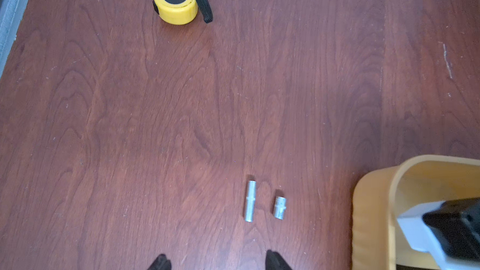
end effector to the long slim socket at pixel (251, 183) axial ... 12 centimeters
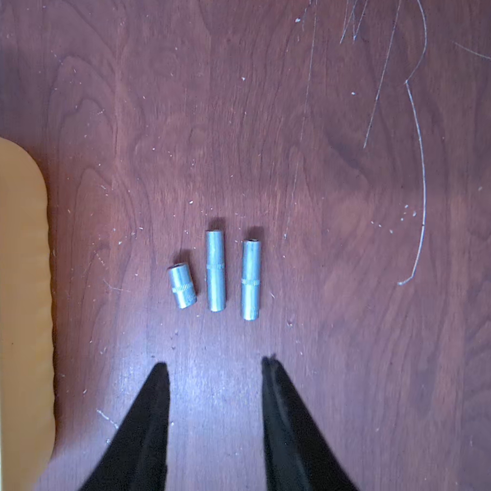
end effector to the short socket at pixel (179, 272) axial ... 10 centimeters
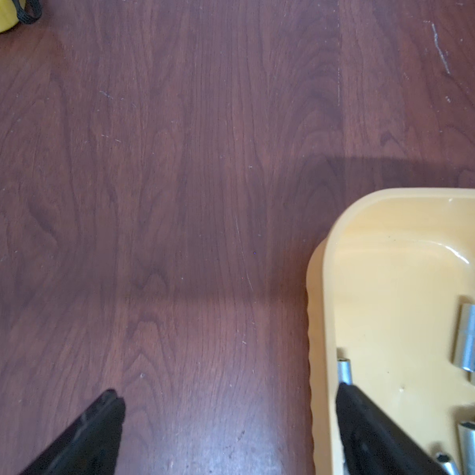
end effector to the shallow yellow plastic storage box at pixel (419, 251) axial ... 13 centimeters
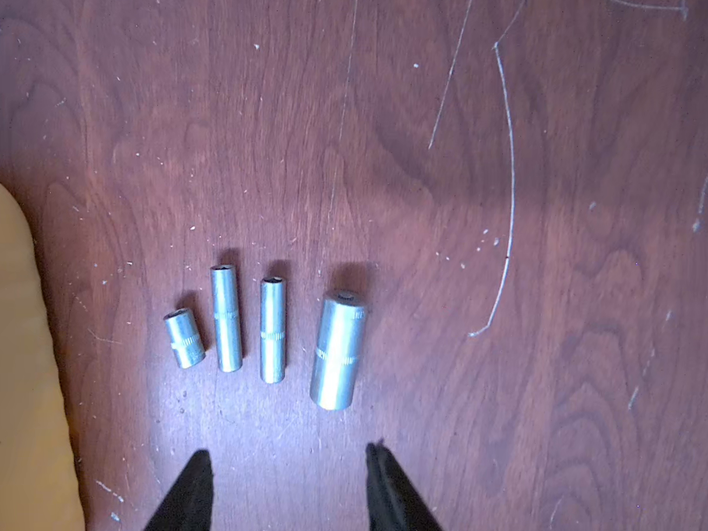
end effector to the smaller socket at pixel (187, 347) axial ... 8 centimeters
